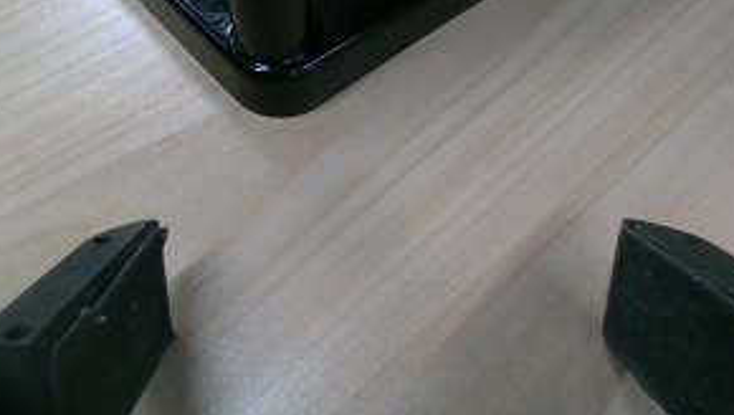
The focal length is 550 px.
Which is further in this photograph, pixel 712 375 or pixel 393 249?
pixel 393 249

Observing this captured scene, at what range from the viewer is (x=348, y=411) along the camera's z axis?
95mm

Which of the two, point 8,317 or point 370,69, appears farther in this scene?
point 370,69

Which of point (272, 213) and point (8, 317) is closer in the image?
point (8, 317)

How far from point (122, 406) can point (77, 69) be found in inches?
3.50

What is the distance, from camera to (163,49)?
0.432ft

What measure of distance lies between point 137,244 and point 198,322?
26 mm

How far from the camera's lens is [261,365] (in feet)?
0.321

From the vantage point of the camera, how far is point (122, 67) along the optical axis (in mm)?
128

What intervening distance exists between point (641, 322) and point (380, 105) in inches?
2.79

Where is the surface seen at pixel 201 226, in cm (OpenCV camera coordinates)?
(-3.4, 0.4, 11.0)

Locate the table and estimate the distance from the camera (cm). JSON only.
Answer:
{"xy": [393, 302], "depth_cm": 10.5}

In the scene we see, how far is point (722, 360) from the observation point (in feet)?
0.227

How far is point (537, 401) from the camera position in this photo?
0.098m

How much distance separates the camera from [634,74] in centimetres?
13.6

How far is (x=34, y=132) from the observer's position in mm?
118

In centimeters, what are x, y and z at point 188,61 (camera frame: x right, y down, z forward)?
(-4.3, -3.5, 13.0)
